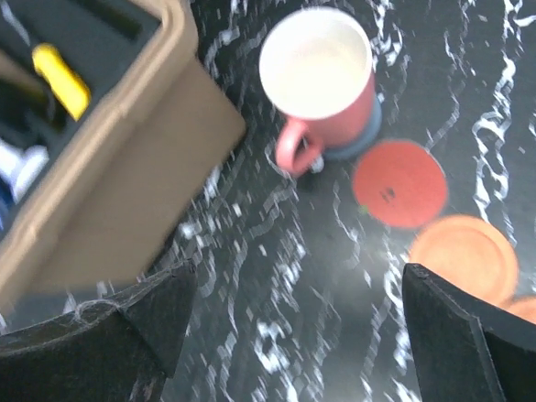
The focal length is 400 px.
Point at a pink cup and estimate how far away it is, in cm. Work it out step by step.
Location: (317, 78)
Endpoints: (270, 97), (373, 78)
Apparent span = sqrt((373 - 270)^2 + (97 - 78)^2) = 105 px
True span ≈ 7.5 cm
Depth = focal length * true span / apparent span = 400 * 7.5 / 105 = 28.6 cm
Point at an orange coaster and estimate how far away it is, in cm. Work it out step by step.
Location: (460, 247)
Endpoints: (424, 229), (517, 279)
Apparent span = sqrt((517 - 424)^2 + (279 - 229)^2) = 106 px
True span ≈ 8.6 cm
Depth = focal length * true span / apparent span = 400 * 8.6 / 106 = 32.5 cm
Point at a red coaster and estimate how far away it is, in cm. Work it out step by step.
Location: (400, 190)
Endpoints: (362, 155), (439, 213)
Apparent span = sqrt((439 - 362)^2 + (213 - 155)^2) = 96 px
True span ≈ 8.7 cm
Depth = focal length * true span / apparent span = 400 * 8.7 / 96 = 36.2 cm
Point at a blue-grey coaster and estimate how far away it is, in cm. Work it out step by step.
Location: (346, 151)
Endpoints: (336, 160), (381, 113)
Apparent span = sqrt((381 - 336)^2 + (160 - 113)^2) = 65 px
True span ≈ 6.2 cm
Depth = focal length * true span / apparent span = 400 * 6.2 / 65 = 38.2 cm
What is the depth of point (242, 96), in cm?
41.0
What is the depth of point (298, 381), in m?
0.359
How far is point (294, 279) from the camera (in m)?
0.372
